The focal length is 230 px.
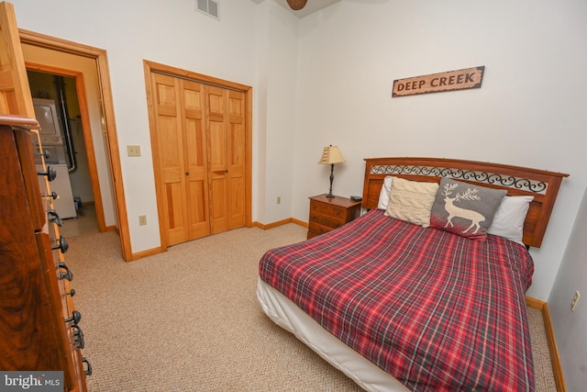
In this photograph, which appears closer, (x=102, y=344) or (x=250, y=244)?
(x=102, y=344)

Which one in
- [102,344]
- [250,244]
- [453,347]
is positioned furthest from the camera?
[250,244]

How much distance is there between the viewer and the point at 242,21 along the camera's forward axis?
287 cm

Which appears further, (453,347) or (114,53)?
(114,53)

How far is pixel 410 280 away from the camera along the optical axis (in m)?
1.31

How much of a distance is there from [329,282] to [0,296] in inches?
44.5

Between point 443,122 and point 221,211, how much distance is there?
9.30ft

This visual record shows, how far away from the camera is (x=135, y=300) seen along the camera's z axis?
1.87m

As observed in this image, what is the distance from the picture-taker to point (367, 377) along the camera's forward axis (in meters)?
1.09

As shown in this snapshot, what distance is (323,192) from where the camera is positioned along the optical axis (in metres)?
3.37

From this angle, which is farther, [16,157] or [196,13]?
[196,13]

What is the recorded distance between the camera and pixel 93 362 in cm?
136

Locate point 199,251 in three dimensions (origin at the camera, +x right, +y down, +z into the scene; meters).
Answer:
(-1.11, 0.65, 2.73)

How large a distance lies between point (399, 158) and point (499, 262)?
4.24 feet

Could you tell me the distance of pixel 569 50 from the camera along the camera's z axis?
1.70 metres

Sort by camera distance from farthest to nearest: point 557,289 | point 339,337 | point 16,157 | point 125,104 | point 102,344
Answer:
point 125,104
point 557,289
point 102,344
point 339,337
point 16,157

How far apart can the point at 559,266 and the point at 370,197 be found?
1617 millimetres

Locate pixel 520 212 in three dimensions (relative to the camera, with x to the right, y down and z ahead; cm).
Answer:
(177, 13, 180)

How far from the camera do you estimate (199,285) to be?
2096 millimetres

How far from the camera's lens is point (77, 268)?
2.26 meters

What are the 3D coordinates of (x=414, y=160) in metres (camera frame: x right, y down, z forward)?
(1.26, -0.37, 2.40)

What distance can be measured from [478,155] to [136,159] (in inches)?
129

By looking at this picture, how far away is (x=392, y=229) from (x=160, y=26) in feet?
9.66
